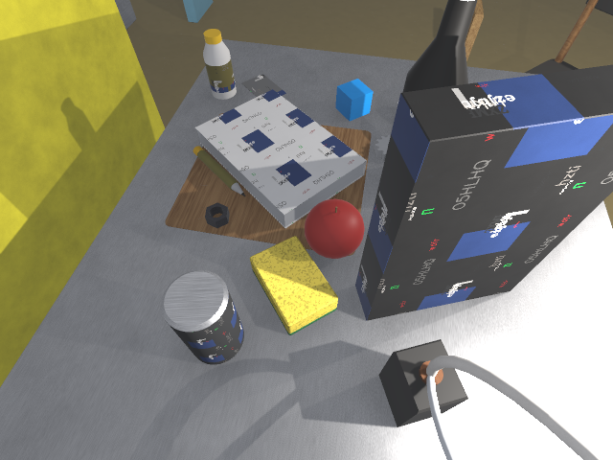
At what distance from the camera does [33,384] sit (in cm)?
43.5

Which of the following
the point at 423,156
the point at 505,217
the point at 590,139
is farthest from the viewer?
the point at 505,217

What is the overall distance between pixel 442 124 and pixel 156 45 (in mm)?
2618

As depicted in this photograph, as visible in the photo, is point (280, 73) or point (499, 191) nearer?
point (499, 191)

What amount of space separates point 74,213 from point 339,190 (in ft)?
2.08

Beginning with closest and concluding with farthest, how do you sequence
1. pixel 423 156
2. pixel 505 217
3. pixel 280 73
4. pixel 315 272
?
pixel 423 156 < pixel 505 217 < pixel 315 272 < pixel 280 73

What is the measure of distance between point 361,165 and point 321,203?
13.7 cm

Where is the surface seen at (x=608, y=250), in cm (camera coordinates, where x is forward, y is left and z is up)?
(53.9, -43.8, -3.0)

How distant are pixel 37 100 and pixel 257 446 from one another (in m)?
0.73

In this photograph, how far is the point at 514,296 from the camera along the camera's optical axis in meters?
0.50

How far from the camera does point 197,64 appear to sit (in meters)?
2.25

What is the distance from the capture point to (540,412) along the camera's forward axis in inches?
9.11

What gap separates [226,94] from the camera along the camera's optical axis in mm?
735

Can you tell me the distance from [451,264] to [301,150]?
316 mm

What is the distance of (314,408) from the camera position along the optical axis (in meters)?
0.42

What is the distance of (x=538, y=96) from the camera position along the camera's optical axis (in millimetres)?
257

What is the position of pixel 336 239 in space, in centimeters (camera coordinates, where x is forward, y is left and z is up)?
(47.6, -3.9, -1.2)

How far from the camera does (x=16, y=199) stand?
2.293ft

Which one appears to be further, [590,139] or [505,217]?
[505,217]

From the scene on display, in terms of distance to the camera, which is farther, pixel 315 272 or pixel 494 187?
pixel 315 272

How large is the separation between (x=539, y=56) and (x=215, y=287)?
270.8cm

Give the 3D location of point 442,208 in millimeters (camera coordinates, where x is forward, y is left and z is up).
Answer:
(297, -108, 17)

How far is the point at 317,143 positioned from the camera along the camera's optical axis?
0.62 meters
